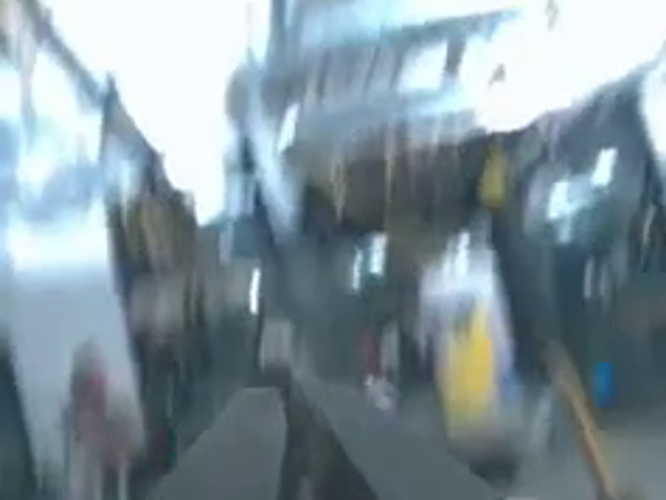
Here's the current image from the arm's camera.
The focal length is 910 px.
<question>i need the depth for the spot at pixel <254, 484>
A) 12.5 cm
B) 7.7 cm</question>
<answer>B</answer>
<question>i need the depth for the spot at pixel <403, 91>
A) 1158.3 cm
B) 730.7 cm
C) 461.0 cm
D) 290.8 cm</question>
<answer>C</answer>
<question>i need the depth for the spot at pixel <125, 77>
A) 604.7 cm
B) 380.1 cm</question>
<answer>B</answer>
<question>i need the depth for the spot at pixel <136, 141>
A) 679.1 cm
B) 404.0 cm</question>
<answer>B</answer>
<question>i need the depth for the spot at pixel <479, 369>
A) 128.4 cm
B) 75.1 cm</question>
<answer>A</answer>
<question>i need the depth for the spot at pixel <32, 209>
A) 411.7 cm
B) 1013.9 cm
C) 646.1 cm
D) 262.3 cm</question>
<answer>A</answer>
